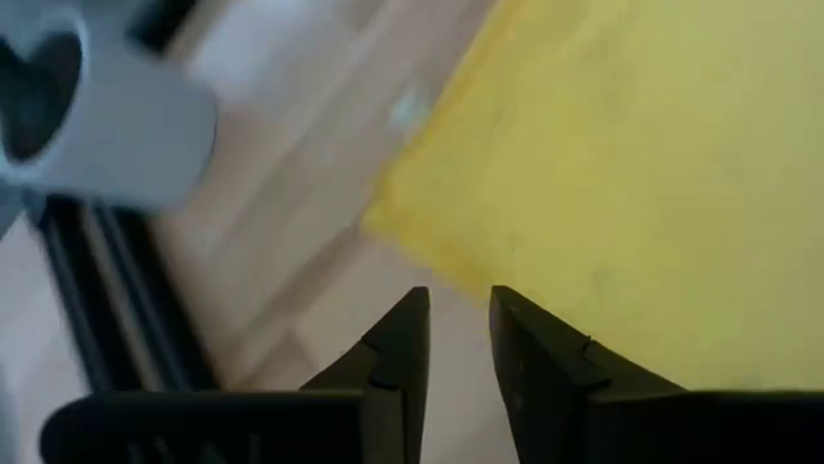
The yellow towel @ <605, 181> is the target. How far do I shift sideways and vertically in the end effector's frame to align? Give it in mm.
You'd move 62 millimetres right and 21 millimetres up.
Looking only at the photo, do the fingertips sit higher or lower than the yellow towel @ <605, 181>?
In the photo, the fingertips appear lower than the yellow towel @ <605, 181>.
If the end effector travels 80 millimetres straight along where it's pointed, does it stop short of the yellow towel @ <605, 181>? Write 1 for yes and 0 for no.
0
